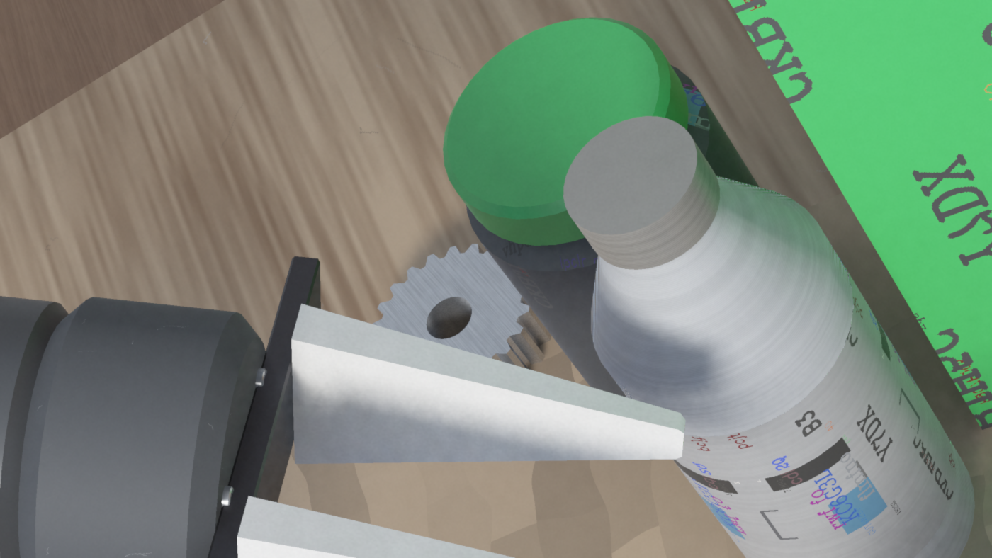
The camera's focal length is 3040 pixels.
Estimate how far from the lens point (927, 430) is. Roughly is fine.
27 in
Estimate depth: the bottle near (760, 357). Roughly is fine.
25 in
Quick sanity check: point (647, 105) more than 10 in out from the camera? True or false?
True
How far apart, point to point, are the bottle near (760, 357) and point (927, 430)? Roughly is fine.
3 in
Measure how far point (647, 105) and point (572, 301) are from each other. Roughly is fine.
2 in
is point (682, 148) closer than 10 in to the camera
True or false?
False
